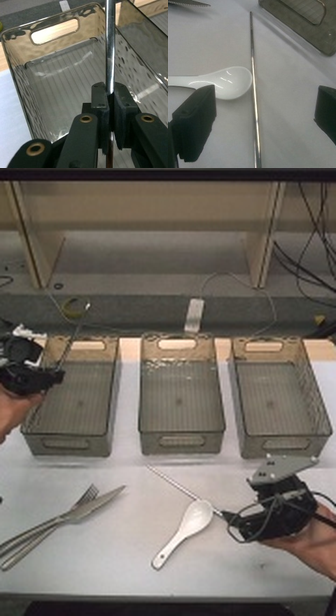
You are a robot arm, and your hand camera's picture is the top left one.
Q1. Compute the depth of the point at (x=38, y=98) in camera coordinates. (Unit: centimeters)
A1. 25.0

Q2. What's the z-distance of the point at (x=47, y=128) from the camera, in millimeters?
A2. 226

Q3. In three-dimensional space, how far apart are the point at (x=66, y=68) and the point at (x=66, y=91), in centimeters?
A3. 4.4

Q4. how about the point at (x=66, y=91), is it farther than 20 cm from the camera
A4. Yes.

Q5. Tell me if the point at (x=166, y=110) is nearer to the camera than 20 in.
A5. Yes.

